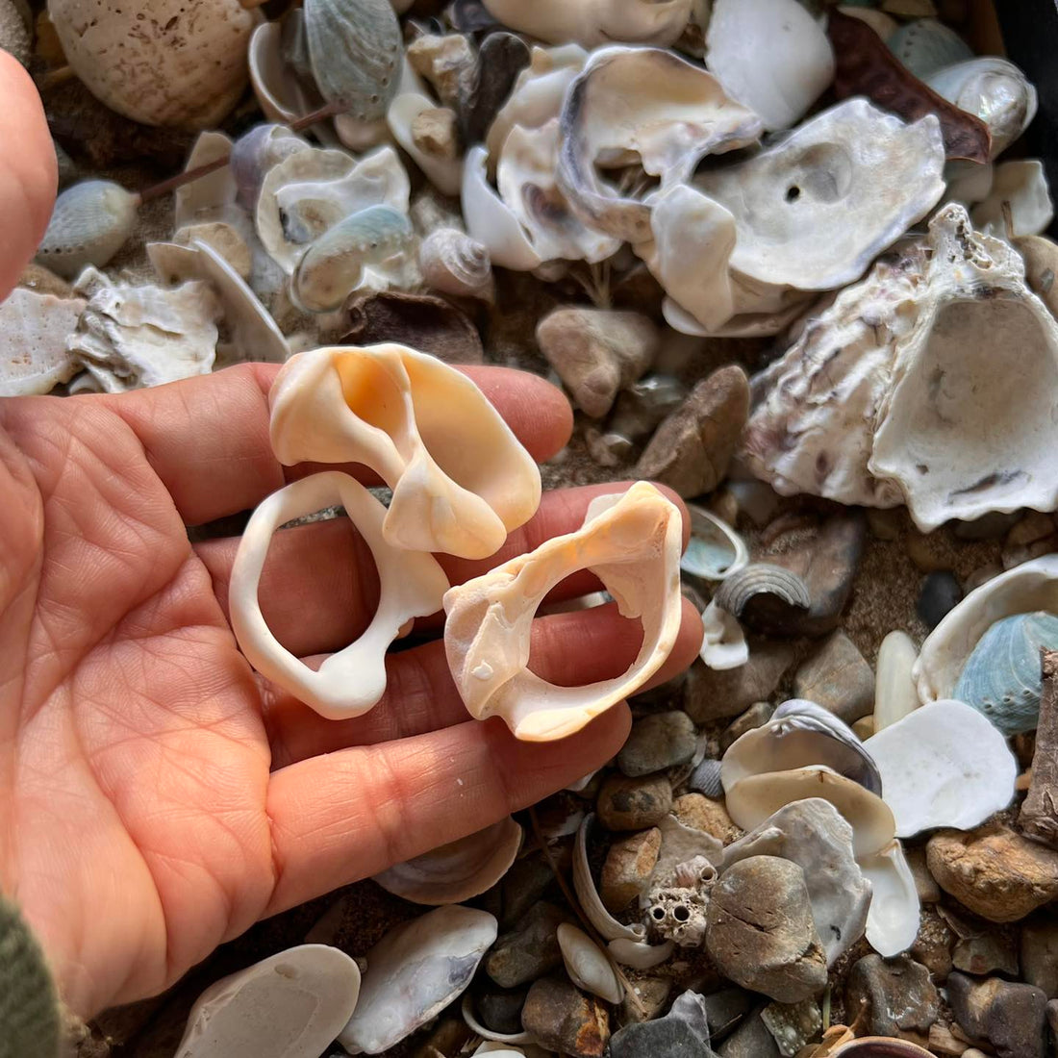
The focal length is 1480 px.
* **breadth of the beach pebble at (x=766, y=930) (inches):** 0.9
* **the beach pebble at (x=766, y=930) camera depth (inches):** 11.8
